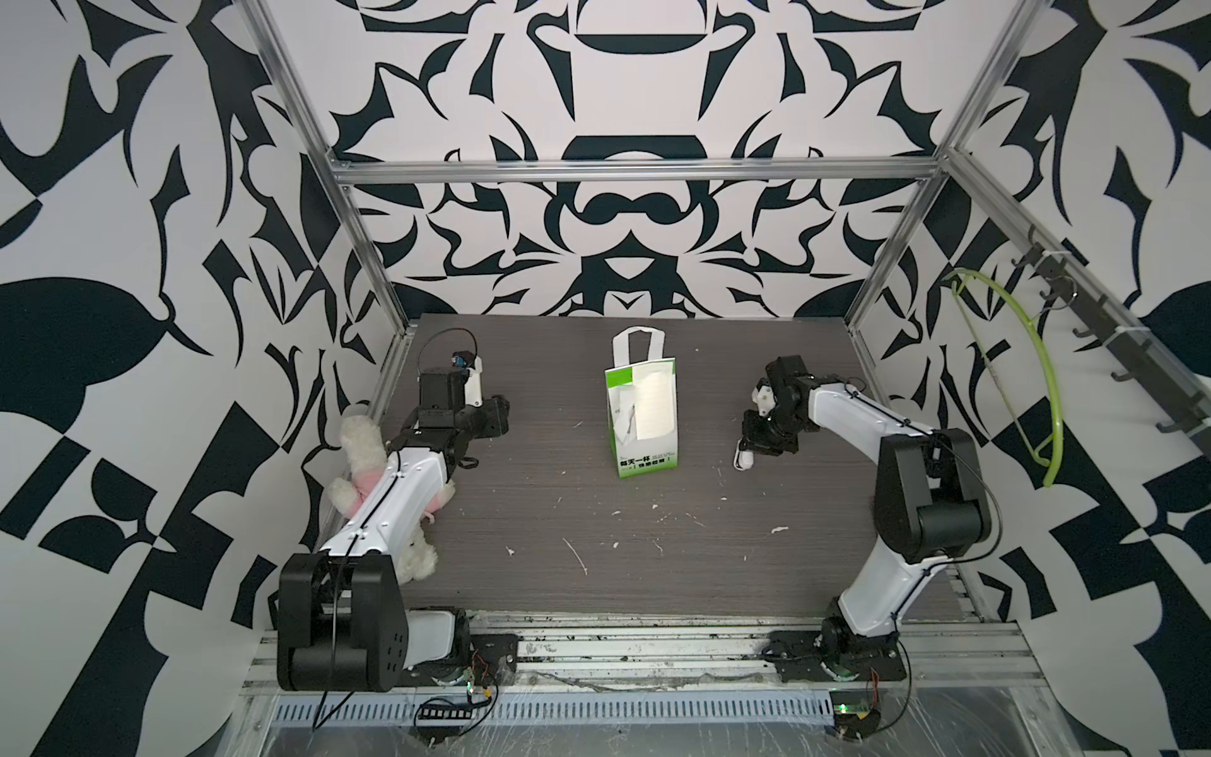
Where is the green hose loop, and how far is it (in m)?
(955, 273), 0.909 m
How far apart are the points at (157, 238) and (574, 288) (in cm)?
76.7
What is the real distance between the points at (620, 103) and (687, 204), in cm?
25.4
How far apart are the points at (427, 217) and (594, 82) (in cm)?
45.4
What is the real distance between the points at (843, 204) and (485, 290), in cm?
84.3
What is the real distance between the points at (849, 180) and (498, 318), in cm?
86.3
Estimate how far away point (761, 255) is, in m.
1.136
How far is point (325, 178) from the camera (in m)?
0.937
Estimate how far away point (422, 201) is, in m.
1.011
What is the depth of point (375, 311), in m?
1.162
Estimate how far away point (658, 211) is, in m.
1.039
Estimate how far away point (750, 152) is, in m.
0.939
